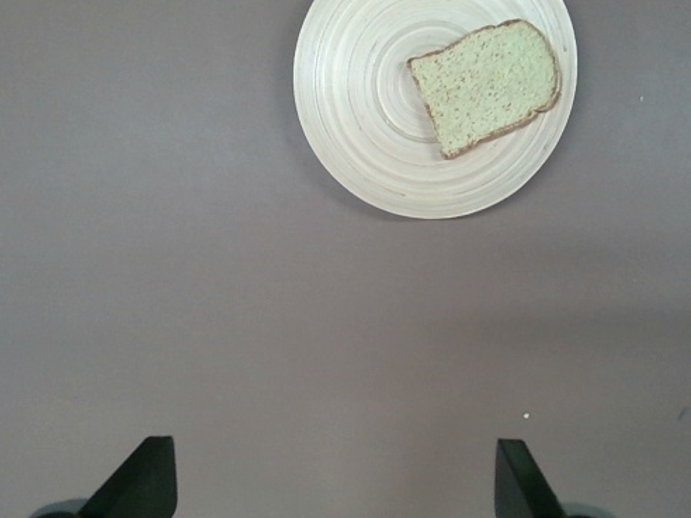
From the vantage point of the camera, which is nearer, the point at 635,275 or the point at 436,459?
the point at 635,275

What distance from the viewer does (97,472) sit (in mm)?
726

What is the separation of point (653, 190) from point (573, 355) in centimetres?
21.4

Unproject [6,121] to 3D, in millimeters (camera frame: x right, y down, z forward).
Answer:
(-409, -166, 673)

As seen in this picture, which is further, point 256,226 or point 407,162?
point 256,226

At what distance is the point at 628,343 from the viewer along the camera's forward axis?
24.86 inches

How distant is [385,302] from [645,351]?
316 millimetres

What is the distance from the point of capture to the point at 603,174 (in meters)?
0.61

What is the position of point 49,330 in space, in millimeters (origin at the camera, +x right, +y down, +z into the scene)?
(-376, 91, 705)

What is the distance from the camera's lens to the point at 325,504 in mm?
700

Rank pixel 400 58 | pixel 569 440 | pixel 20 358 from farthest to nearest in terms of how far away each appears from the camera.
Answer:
1. pixel 20 358
2. pixel 569 440
3. pixel 400 58

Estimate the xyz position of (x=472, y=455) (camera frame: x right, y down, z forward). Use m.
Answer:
(0.159, 0.246, 0.670)

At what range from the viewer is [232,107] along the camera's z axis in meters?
0.65

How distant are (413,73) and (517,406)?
0.41m

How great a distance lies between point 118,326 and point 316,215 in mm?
289

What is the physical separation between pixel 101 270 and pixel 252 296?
19.1 centimetres

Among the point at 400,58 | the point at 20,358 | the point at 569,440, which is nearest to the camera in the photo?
the point at 400,58

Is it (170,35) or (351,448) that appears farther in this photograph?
(351,448)

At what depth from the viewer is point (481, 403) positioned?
660mm

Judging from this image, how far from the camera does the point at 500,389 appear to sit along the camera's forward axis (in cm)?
65.5

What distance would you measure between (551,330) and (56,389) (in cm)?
63.0

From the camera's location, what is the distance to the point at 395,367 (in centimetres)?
66.6

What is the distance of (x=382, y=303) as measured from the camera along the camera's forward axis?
65.8 cm
